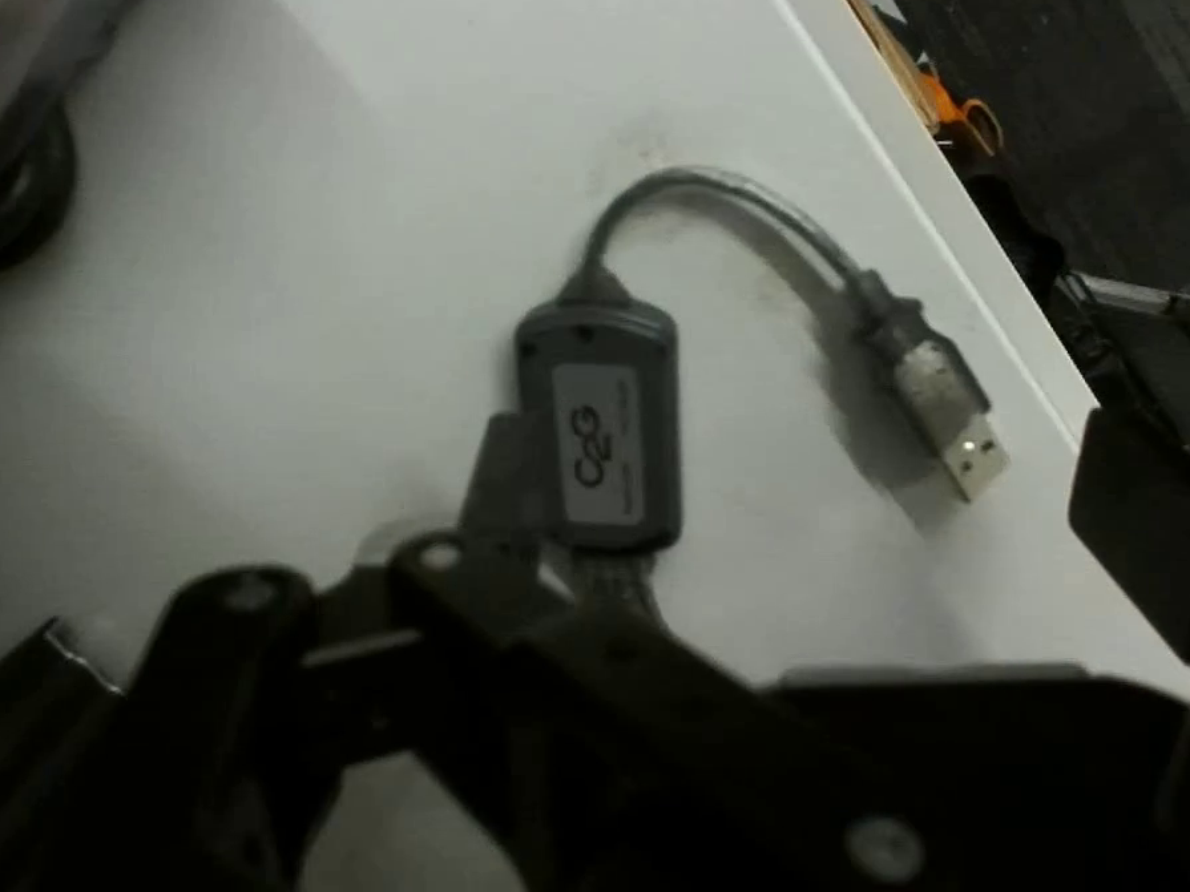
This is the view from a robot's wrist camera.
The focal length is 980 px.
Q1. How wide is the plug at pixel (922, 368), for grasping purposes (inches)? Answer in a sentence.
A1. The plug at pixel (922, 368) measures 0.6 inches across.

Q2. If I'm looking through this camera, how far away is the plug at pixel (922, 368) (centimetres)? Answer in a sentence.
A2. Measured from the camera, the plug at pixel (922, 368) is 19.0 centimetres away.

